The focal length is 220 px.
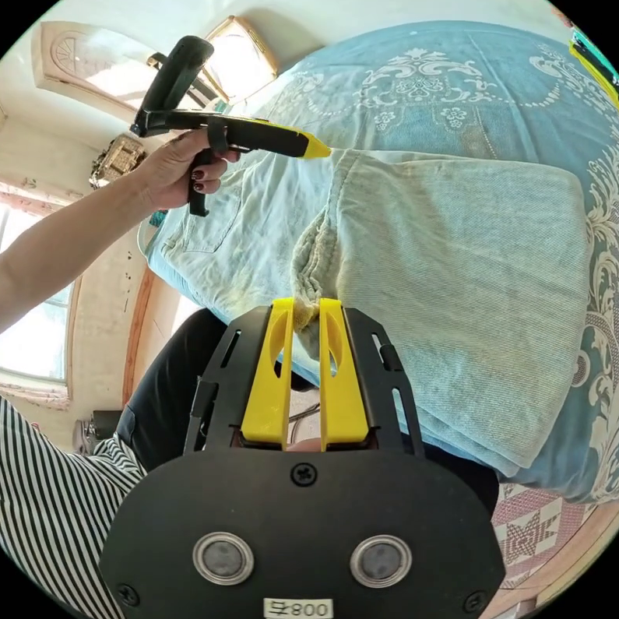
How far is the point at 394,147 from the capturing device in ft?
1.161

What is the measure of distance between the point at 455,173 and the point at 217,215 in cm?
68.6

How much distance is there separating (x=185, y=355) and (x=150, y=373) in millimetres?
116

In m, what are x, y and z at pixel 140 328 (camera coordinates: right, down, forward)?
(-3.515, 0.417, 3.745)

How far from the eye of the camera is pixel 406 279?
280mm

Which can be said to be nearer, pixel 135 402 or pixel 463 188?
pixel 463 188

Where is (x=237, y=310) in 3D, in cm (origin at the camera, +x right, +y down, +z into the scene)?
(-15.4, 0.2, 45.6)

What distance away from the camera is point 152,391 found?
44.6 centimetres

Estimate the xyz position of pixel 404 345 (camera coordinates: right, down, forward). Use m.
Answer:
(0.123, 0.046, 0.266)

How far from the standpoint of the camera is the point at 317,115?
525mm

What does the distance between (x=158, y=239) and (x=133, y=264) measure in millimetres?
3385

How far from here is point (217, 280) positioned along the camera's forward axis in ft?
1.789

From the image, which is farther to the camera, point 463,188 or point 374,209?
point 374,209

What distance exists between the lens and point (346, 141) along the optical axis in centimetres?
43.3

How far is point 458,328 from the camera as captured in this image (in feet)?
0.758

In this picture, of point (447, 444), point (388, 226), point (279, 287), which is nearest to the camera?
point (447, 444)

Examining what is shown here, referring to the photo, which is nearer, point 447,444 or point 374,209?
point 447,444

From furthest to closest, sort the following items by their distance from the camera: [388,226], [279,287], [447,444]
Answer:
[279,287], [388,226], [447,444]

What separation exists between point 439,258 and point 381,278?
0.282 ft

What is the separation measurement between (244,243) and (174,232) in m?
0.565

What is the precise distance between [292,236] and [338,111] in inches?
17.18

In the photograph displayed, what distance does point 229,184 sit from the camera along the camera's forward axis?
64.5cm

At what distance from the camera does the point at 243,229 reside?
55.4 centimetres
